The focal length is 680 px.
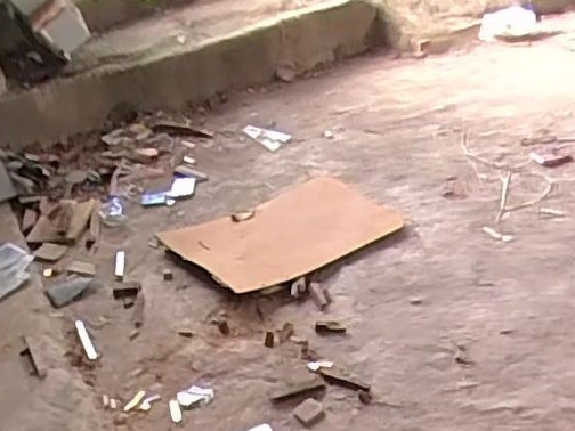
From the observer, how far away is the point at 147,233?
6.172ft

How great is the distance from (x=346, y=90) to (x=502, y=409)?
5.069ft

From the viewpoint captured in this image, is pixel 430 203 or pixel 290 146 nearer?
pixel 430 203

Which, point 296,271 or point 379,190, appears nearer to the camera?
point 296,271

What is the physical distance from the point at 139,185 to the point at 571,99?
1.499 m

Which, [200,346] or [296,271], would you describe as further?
[296,271]

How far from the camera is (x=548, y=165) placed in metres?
2.009

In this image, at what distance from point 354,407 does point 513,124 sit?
133.8 centimetres

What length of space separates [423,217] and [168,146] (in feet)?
3.087

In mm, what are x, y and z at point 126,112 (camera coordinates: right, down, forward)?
(-573, -368, 2466)

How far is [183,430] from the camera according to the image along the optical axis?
1290 mm

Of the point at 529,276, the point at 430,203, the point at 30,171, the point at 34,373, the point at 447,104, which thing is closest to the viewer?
the point at 34,373

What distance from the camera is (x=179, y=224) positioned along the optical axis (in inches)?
77.27

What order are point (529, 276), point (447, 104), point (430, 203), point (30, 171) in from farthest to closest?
1. point (447, 104)
2. point (30, 171)
3. point (430, 203)
4. point (529, 276)

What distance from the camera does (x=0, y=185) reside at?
80.58 inches

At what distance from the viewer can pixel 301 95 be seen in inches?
102.99

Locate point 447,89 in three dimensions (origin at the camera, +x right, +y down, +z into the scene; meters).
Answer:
(0.608, -0.479, 2.572)

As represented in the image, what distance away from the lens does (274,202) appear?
77.57 inches

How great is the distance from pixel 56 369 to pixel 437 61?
78.57 inches

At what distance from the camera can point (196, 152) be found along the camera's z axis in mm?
2316

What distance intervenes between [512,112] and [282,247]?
1.125 metres

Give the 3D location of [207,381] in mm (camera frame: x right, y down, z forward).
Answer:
(-162, 334, 1387)

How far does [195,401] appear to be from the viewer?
1.342m
